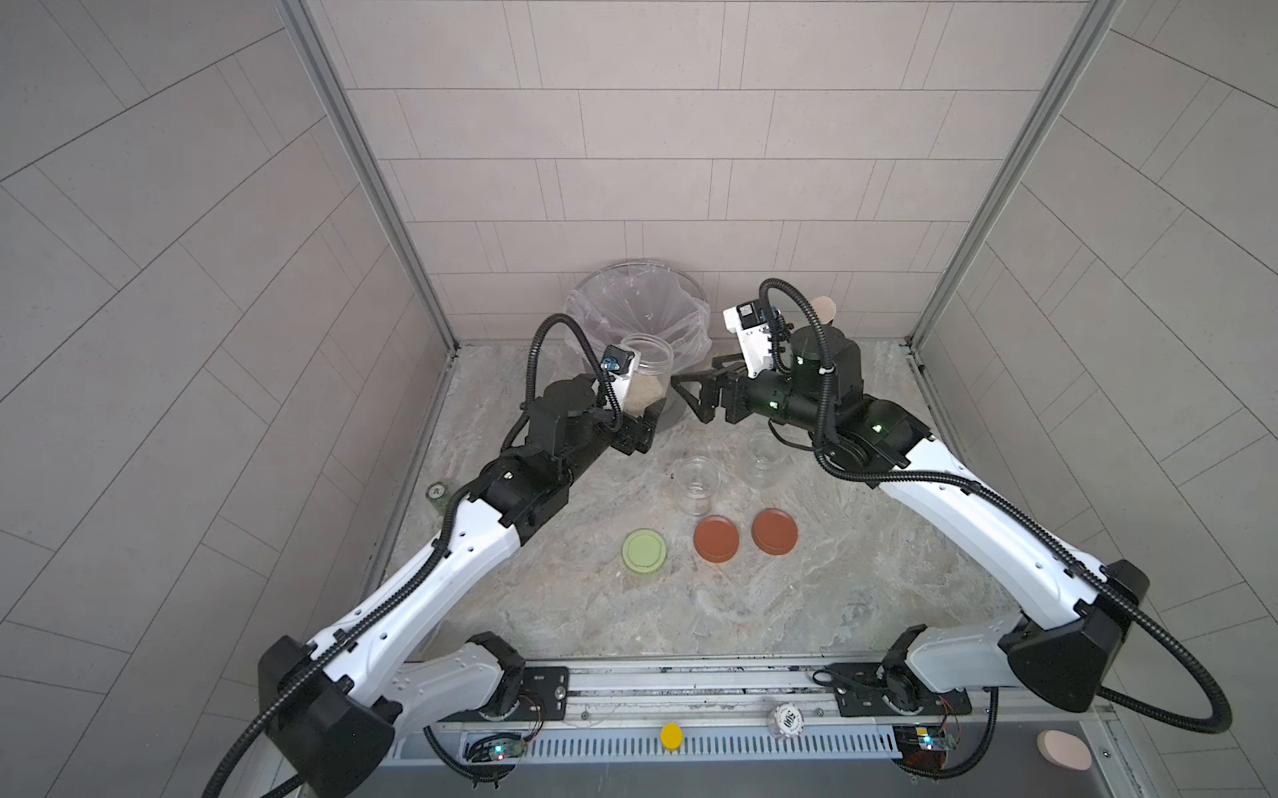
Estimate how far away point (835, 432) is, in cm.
51.3
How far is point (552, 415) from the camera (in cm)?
50.1
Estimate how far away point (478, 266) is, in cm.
109.3
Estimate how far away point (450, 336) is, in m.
1.223
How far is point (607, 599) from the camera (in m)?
0.836
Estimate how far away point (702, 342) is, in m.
0.856
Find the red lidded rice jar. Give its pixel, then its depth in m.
(697, 481), 0.978 m
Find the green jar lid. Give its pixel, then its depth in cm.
(643, 550), 87.8 cm
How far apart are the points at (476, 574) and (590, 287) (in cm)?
61.2
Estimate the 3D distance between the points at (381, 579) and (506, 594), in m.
0.226
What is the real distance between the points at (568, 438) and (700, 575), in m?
0.465
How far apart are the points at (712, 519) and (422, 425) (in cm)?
68.9
